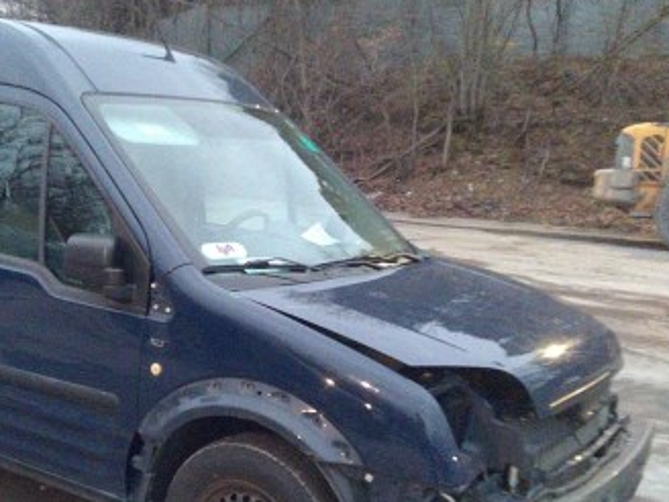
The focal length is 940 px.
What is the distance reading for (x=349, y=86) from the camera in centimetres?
2440

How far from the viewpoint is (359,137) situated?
24.0 metres

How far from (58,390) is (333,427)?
4.03 feet

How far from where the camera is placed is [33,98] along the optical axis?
3.80m

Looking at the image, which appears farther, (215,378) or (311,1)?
(311,1)

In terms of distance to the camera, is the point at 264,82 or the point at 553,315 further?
the point at 264,82

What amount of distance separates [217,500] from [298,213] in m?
1.39

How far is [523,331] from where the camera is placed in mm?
3622

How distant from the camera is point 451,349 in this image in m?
3.23

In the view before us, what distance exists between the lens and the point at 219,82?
4627mm

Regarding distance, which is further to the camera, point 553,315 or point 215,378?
point 553,315

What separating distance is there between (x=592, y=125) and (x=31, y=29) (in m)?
19.8

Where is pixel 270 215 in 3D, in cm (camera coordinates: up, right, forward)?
(15, -28, 403)

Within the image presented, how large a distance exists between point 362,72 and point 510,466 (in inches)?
858

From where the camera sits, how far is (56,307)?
3587mm

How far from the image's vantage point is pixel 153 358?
11.1ft

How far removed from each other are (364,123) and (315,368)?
21512 millimetres

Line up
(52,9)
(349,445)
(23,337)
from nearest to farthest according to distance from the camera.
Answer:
(349,445)
(23,337)
(52,9)

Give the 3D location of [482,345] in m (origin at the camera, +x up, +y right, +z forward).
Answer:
(-0.33, 0.51, 3.34)

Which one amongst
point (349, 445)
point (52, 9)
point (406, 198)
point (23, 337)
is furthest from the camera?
point (52, 9)

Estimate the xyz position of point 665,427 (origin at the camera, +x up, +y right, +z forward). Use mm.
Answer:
(-1090, 2011, 6030)

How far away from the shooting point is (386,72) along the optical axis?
24479mm

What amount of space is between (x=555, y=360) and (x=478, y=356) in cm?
40
